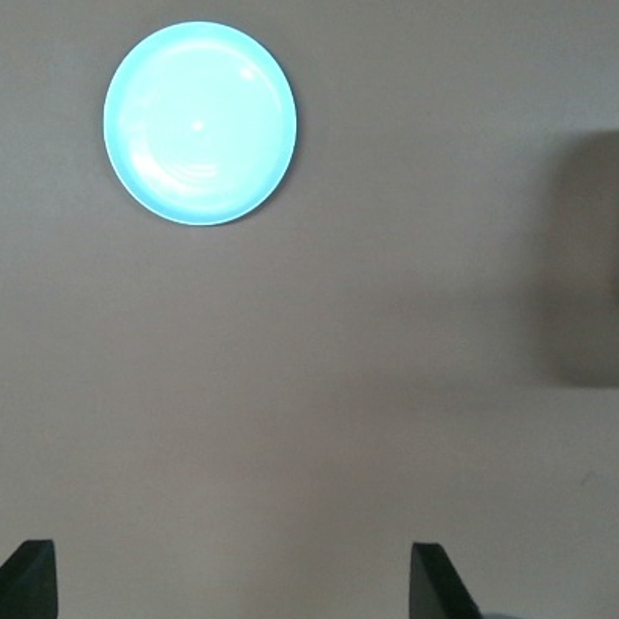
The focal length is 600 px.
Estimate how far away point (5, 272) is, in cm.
62.2
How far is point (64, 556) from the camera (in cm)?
69.0
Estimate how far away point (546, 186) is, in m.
0.587
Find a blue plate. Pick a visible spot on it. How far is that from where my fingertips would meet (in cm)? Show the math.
Where the fingertips would meet: pixel (232, 576), depth: about 16.4 cm
Blue plate: pixel (197, 109), depth: about 57.6 cm
Ahead = object depth - fingertip depth = 57.6 - 16.4 = 41.2 cm
Right of the fingertips: about -5.9 cm
Down from the fingertips: about -29.3 cm
Distance = sqrt(ahead^2 + right^2 + down^2) = sqrt(41.2^2 + (-5.9)^2 + (-29.3)^2) = 50.9 cm
